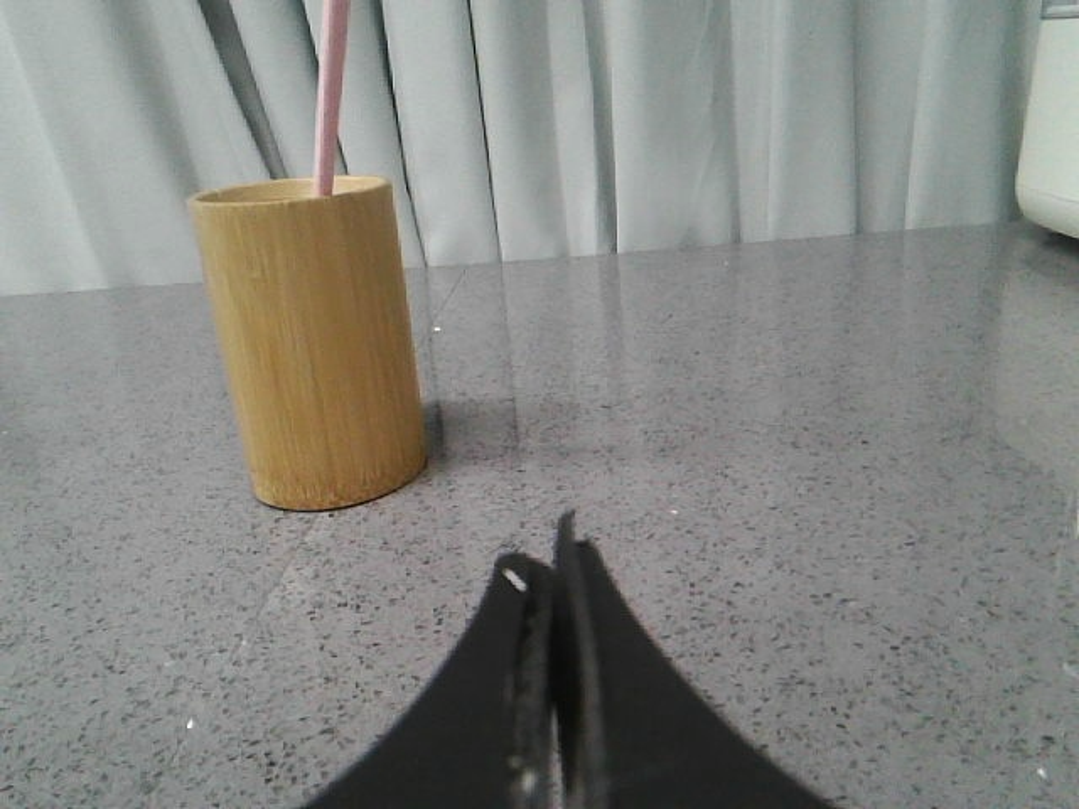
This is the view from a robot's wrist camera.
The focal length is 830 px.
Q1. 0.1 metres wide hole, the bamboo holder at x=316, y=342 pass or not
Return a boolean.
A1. True

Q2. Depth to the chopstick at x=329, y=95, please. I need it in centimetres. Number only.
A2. 29.2

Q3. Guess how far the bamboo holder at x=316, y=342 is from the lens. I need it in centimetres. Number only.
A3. 32.7

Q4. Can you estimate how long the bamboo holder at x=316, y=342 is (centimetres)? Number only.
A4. 14.8

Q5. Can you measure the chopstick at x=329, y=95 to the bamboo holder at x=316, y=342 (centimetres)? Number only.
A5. 9.3

